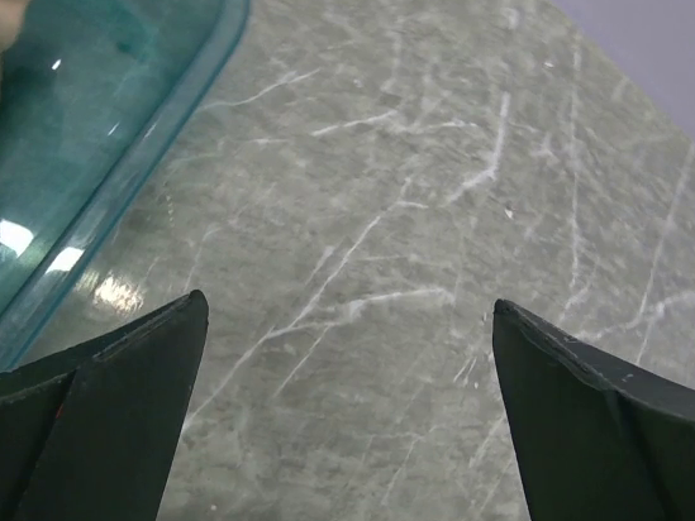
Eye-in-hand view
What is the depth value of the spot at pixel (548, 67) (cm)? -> Its depth is about 51.8 cm.
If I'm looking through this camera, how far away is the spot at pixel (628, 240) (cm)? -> It's about 52.2 cm away.
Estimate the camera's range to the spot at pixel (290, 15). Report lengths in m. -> Approximately 0.374 m.
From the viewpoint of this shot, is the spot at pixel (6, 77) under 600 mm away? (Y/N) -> Y
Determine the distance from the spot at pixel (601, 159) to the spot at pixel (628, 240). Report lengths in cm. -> approx 9.3 cm
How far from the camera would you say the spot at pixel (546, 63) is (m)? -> 0.517 m from the camera.
